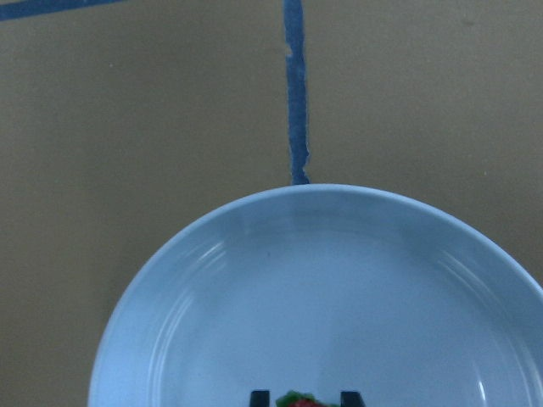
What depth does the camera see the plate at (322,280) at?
17.7 centimeters
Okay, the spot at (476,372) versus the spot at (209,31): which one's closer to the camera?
The spot at (476,372)
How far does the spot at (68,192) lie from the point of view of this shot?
20.5 centimeters
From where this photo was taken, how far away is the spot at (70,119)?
20.7 centimeters
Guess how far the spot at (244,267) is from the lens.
18.0 centimeters
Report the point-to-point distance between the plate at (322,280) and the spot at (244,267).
3.6 centimeters
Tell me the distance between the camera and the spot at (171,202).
19.5 centimeters
